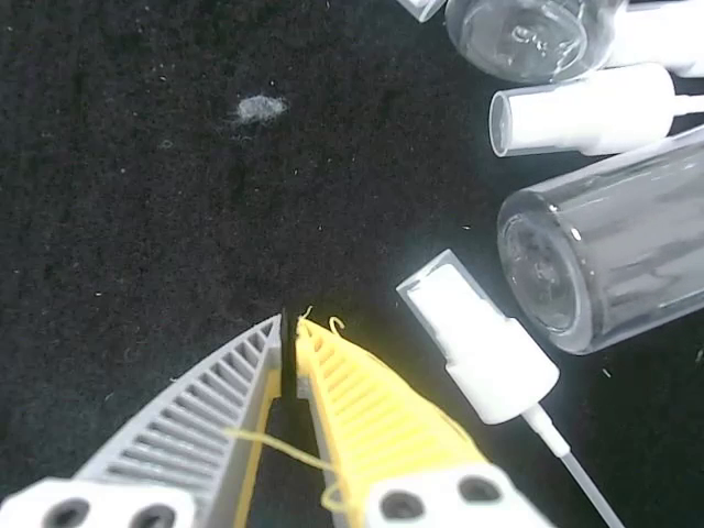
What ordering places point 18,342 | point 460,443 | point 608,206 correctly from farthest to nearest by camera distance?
1. point 18,342
2. point 608,206
3. point 460,443

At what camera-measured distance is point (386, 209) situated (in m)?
0.14

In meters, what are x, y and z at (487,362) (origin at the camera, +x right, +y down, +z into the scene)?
(0.036, 0.026, 0.121)

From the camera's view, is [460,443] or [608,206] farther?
[608,206]

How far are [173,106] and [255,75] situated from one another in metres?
0.03

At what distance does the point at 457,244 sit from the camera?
143 mm

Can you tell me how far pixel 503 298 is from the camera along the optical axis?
0.14m

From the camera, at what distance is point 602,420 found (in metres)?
0.14

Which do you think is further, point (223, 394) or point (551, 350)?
point (551, 350)

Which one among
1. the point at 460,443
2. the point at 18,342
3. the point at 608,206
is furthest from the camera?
the point at 18,342

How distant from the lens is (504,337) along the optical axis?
0.403 feet

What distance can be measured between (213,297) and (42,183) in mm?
58

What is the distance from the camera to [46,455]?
135 millimetres

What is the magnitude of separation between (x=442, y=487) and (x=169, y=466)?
4.5 centimetres

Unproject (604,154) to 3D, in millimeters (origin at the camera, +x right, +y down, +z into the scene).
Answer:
(73, -28, 138)

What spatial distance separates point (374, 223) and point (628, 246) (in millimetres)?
63

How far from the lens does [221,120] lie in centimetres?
14.5

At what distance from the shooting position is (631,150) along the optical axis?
13.3 cm

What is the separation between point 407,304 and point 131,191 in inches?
3.31

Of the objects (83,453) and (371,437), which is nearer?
(371,437)

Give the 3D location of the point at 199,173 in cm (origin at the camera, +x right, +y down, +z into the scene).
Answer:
(-4.0, -2.4, 14.3)

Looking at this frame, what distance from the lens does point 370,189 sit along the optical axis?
144 millimetres
